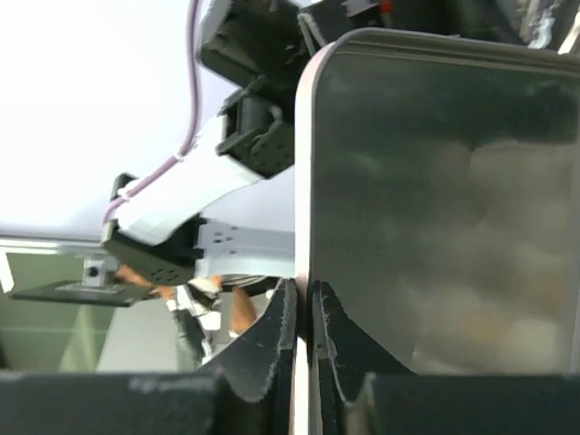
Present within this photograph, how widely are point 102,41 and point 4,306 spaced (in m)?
2.76

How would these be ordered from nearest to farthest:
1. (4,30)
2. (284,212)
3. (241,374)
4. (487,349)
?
(241,374) → (487,349) → (4,30) → (284,212)

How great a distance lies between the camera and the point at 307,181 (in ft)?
0.43

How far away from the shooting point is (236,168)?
1.400ft

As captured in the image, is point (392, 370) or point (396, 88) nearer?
point (392, 370)

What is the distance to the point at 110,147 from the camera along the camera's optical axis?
874 millimetres

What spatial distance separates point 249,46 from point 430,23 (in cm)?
12.2

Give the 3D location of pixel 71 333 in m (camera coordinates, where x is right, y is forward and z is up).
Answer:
(-1.437, 3.127, -0.766)

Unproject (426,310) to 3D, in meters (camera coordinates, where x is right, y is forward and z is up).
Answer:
(0.049, 0.168, -0.034)

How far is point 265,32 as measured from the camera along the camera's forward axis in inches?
12.86

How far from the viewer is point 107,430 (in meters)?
0.03

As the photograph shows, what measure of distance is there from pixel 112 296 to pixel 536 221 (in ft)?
2.96

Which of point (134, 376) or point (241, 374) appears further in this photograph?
point (241, 374)

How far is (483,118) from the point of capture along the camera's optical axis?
0.16 meters

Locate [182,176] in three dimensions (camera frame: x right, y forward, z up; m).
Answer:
(-0.103, 0.459, 0.039)

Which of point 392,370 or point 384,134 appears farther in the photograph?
point 384,134

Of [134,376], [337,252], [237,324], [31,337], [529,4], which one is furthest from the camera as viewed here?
[31,337]

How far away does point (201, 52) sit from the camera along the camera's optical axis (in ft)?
1.10

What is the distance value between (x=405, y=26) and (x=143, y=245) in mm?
375

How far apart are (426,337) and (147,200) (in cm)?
38.5

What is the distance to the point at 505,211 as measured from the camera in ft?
0.55

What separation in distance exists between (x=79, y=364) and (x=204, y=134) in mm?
3293

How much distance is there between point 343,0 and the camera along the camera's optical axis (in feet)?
0.82
